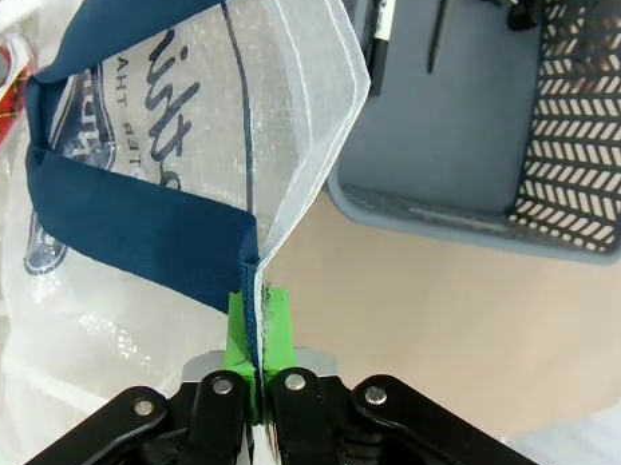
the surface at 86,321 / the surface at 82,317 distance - 0.4 centimeters
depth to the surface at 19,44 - 27.5 centimeters
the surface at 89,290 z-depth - 32.6 centimeters
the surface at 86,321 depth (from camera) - 32.9 centimeters
